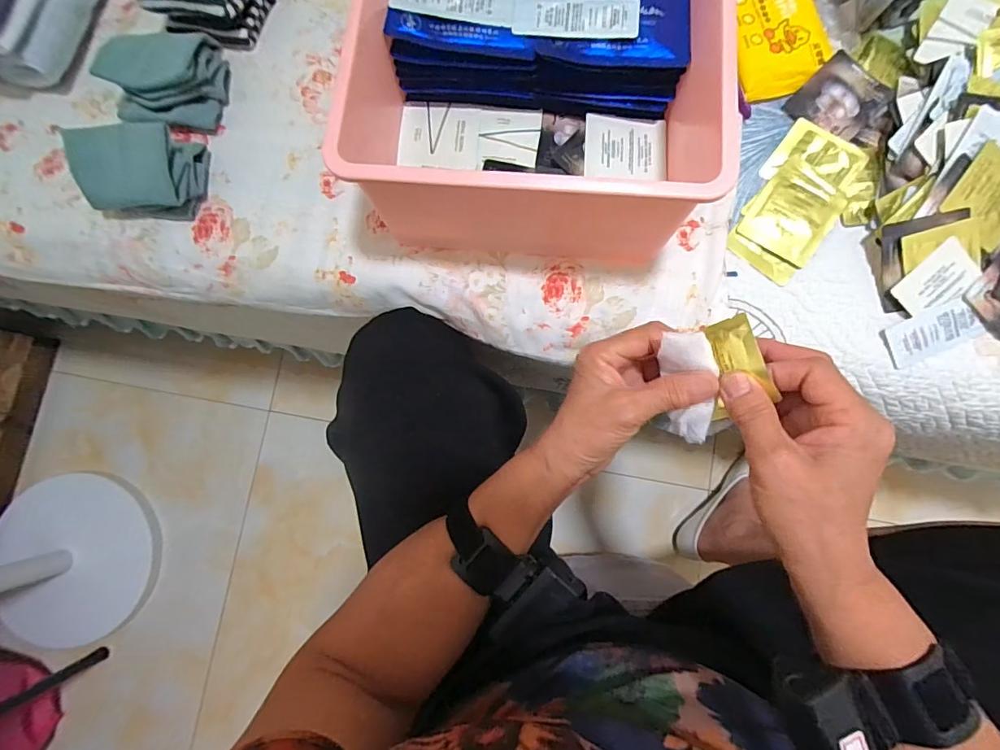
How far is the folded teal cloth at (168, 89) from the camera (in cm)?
37.5
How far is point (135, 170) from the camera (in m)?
0.346
